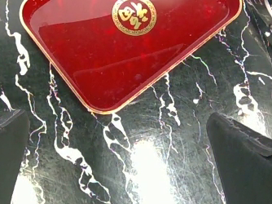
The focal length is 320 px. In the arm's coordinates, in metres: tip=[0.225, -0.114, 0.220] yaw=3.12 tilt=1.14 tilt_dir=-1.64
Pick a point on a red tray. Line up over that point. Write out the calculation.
Red tray: at (98, 44)
Going straight down, the gripper lands at: (98, 148)
Offset right in the image ≈ -0.005 m
Offset up in the image ≈ 0.121 m
Image right, in the arm's axes = (cos(yaw), sin(yaw)) = (cos(3.12), sin(3.12)) = (-1.000, 0.022)
Image up, in the arm's axes = (-sin(yaw), cos(yaw)) = (-0.022, -1.000)
Move = offset right × image right + offset up × image up = -0.005 × (-1.000, 0.022) + 0.121 × (-0.022, -1.000) = (0.002, -0.121) m
New position = tip + move = (0.225, -0.114) + (0.002, -0.121) = (0.227, -0.235) m
Length of the move = √(0.002² + (-0.121)²) = 0.121 m
Already lined up (within 0.02 m)? 0.121 ≥ 0.02, so no
